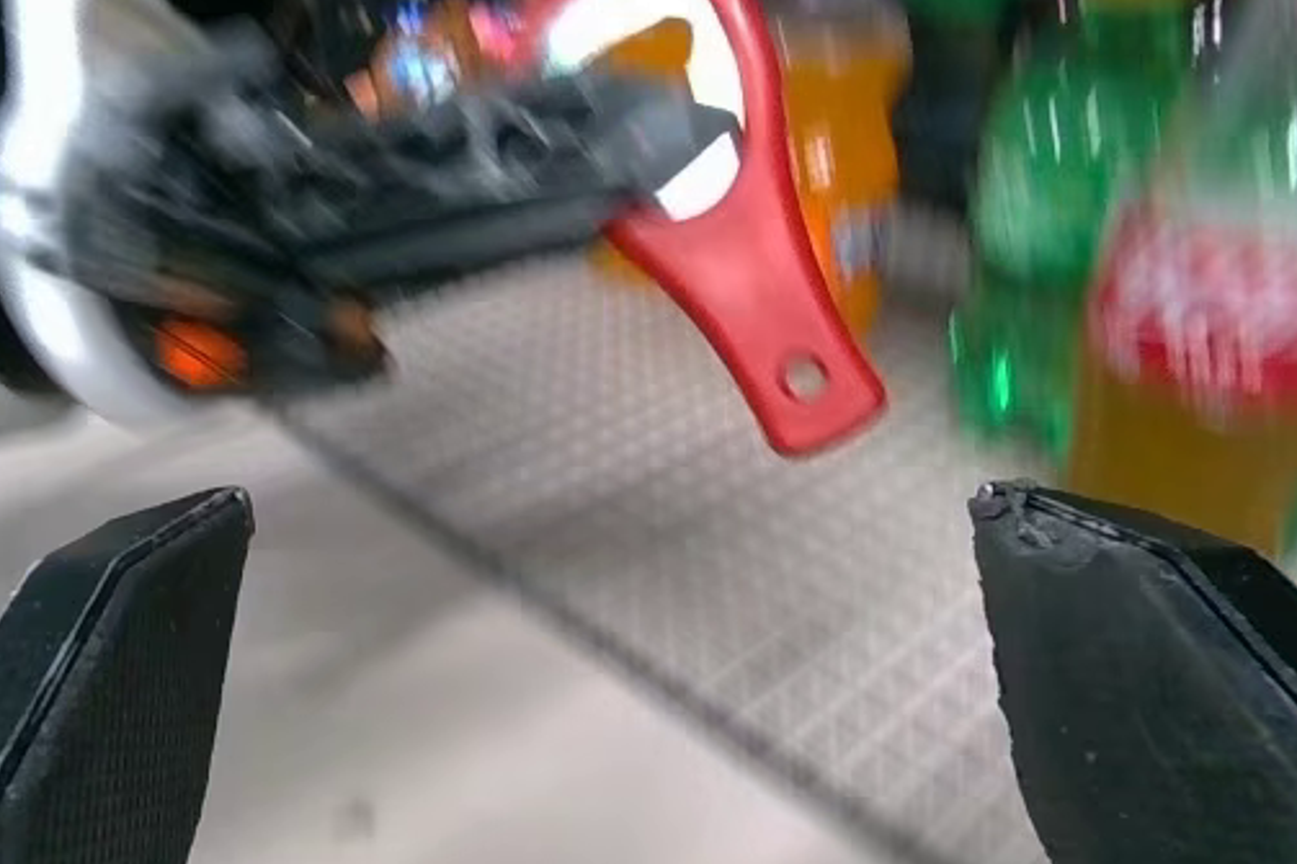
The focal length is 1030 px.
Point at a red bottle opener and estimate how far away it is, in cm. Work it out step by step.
Position in the image: (718, 243)
Edge pixels: (611, 241), (788, 150)
Size in pixels = sqrt((788 - 611)^2 + (241 - 150)^2) = 199 px
Real size: about 3.0 cm
Depth = focal length * real size / size in pixels = 1030 * 3.0 / 199 = 15.5 cm
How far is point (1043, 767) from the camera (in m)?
0.086
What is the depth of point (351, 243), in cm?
15.3
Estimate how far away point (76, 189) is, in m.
0.153
